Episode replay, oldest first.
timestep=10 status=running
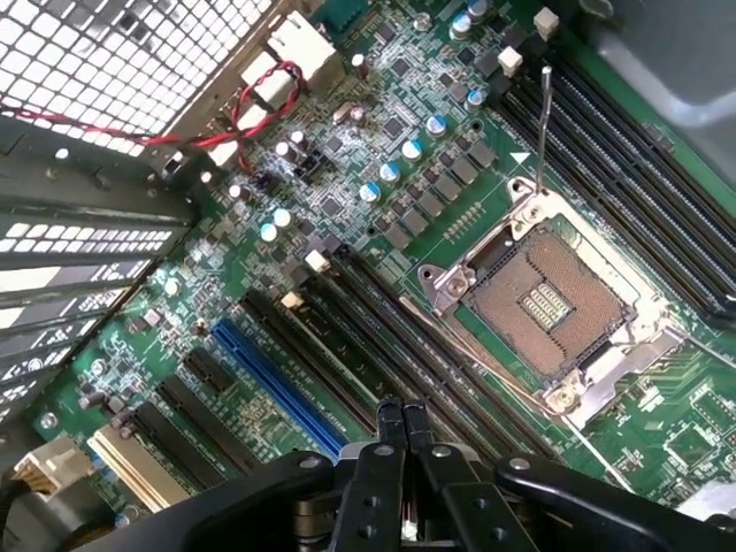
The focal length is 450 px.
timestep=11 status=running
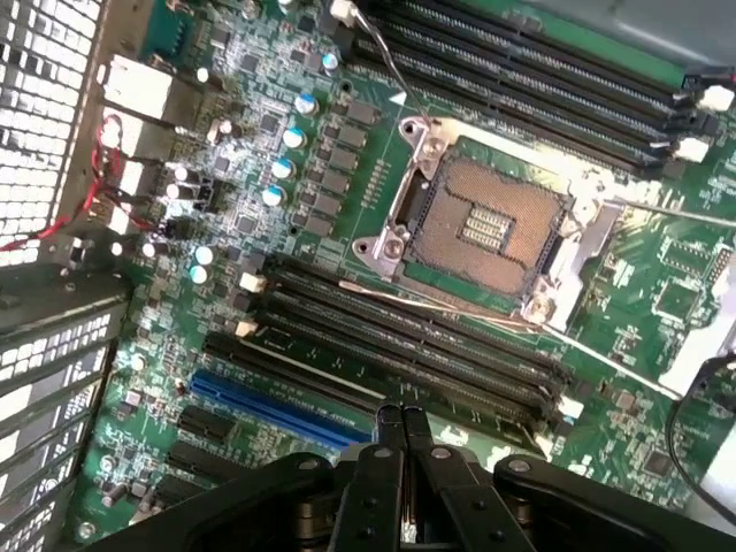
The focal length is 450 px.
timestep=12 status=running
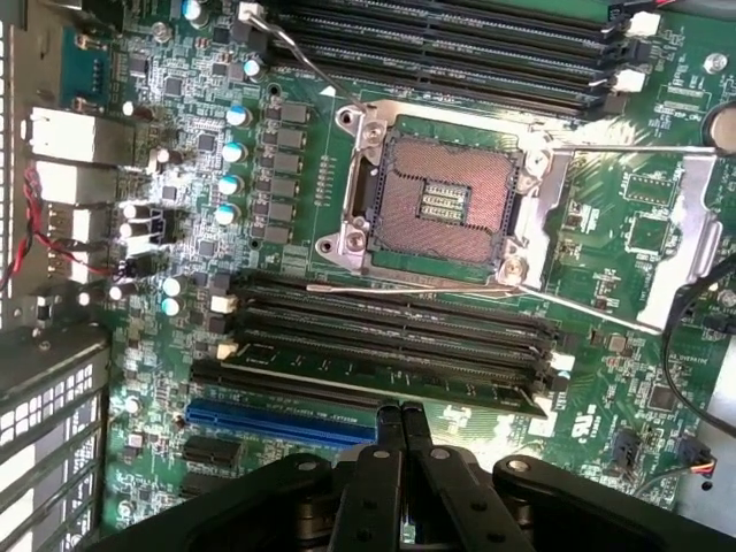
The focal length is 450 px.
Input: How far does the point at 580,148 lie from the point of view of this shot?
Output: 6.7 inches
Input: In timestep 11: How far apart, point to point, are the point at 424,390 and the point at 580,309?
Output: 3.1 inches
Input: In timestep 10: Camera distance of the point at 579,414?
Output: 7.6 inches
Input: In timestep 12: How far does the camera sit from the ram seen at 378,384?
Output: 7.4 inches
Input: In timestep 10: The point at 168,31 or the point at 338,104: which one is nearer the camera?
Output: the point at 168,31
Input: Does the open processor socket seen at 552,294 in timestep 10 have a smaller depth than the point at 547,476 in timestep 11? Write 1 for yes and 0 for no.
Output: 0
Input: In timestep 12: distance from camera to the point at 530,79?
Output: 7.3 inches
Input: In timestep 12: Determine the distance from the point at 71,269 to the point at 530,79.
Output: 8.3 inches
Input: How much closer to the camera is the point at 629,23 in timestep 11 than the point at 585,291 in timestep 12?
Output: 1.2 inches
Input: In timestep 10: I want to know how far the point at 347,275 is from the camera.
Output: 8.3 inches
